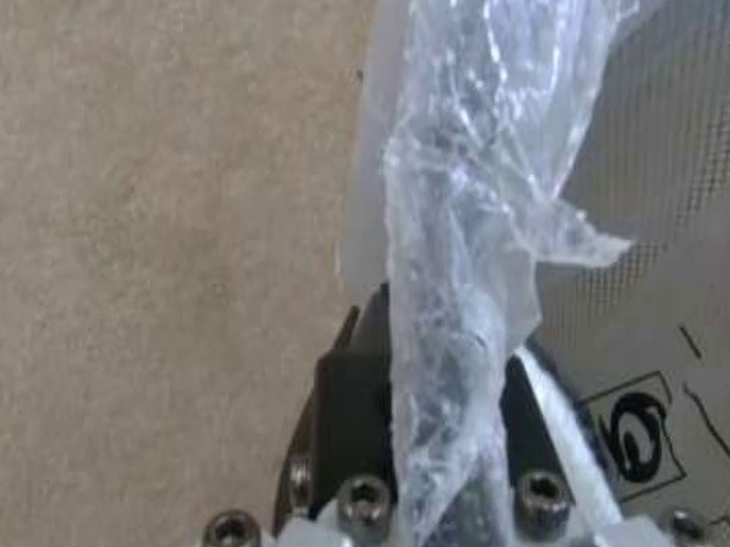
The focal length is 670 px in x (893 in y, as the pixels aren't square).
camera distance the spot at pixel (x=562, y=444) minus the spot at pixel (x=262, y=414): -298mm
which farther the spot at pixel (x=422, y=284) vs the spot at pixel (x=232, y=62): the spot at pixel (x=232, y=62)
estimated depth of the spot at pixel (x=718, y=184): 222mm
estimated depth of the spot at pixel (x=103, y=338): 403mm
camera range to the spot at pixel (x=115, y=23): 508mm
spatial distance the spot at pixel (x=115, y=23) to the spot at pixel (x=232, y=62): 90mm
